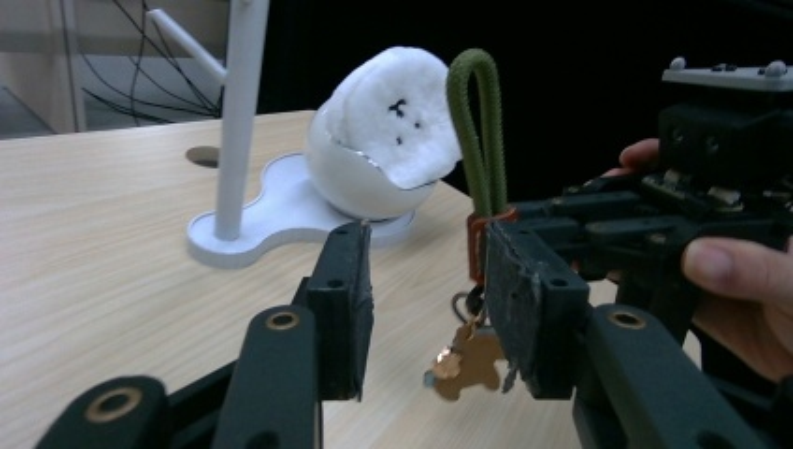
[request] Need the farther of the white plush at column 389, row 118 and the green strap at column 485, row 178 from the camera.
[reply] The white plush.
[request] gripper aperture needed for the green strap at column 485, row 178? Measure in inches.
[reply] 0.7 in.
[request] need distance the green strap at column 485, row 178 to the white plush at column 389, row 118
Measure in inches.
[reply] 8.4 in.
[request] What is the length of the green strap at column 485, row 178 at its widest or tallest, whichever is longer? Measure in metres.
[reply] 0.066 m.
